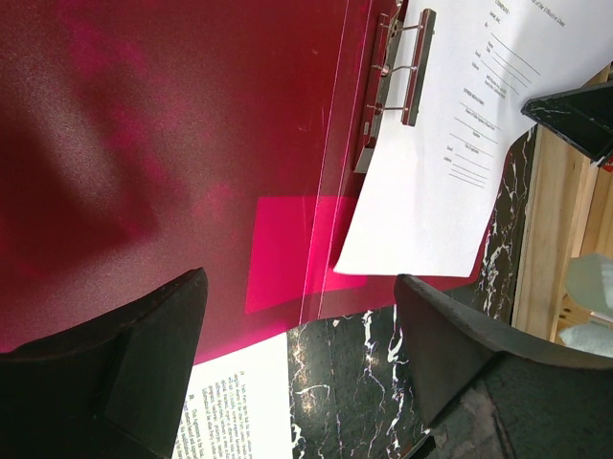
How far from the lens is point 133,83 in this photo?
0.160 meters

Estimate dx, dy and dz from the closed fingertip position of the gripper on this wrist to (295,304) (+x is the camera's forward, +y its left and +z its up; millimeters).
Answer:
(107, 7, -30)

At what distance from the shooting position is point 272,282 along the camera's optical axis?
23.8cm

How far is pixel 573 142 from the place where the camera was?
0.325 metres

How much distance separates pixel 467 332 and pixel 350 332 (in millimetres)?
228

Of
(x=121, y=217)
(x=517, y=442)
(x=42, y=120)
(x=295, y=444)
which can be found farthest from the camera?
(x=295, y=444)

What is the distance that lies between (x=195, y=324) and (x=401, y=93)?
199 millimetres

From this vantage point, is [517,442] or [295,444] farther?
[295,444]

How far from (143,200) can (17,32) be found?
7.6cm

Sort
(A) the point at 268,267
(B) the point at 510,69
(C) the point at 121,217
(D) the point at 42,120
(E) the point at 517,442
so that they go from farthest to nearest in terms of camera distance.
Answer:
(B) the point at 510,69, (A) the point at 268,267, (C) the point at 121,217, (D) the point at 42,120, (E) the point at 517,442

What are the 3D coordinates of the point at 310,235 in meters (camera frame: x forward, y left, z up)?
(0.248, -0.002, -0.002)

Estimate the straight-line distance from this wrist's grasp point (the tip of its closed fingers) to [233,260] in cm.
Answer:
7.8

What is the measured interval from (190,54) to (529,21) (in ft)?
1.042

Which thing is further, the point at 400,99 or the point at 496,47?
the point at 496,47

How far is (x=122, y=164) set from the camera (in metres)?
0.167

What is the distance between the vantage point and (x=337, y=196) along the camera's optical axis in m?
0.253

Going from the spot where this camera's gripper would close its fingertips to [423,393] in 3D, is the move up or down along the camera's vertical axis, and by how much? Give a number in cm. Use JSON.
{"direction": "down", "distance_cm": 3.1}

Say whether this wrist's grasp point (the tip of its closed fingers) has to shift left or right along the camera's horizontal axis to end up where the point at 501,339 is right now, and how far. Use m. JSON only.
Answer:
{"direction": "right", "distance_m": 0.044}

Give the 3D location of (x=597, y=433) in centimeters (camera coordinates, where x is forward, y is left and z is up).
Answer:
(5.2, -4.1, -2.8)

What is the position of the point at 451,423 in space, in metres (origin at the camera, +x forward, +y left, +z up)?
(0.094, -0.037, -0.048)

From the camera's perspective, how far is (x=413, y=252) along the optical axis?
326 mm

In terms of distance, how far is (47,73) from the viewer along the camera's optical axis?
5.58 inches

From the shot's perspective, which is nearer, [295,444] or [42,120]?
[42,120]

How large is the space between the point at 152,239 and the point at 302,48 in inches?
5.12

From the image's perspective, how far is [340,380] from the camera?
31.9cm

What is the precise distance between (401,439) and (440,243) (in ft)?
0.796

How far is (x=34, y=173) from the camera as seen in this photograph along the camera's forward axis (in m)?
0.148
